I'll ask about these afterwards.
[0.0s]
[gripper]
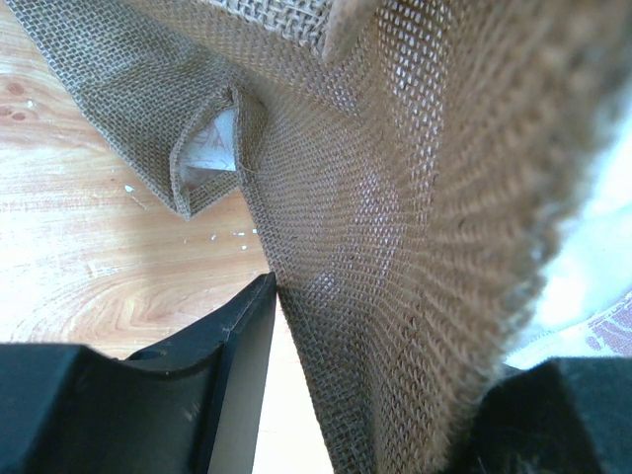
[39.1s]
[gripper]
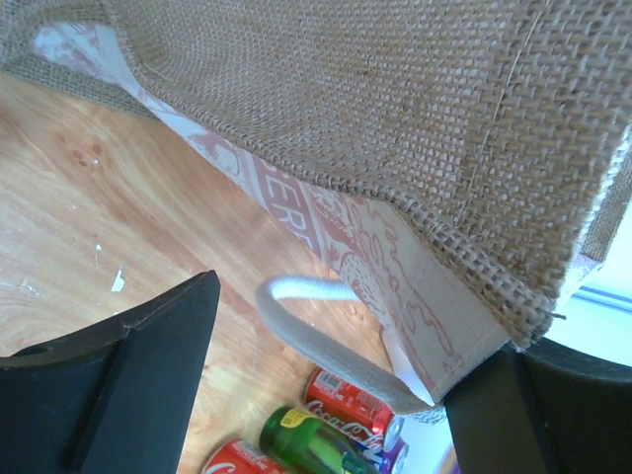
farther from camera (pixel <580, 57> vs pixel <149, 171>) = Pixel <149, 171>.
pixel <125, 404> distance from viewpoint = 82 millimetres.
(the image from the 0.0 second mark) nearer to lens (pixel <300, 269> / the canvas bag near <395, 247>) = The canvas bag near <395, 247>.
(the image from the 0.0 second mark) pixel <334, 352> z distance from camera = 116 millimetres.
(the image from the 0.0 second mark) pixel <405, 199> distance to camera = 93 millimetres.
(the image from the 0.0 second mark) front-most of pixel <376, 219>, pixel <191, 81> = Pixel <376, 219>.
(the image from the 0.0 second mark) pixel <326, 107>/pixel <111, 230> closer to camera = Pixel <326, 107>.
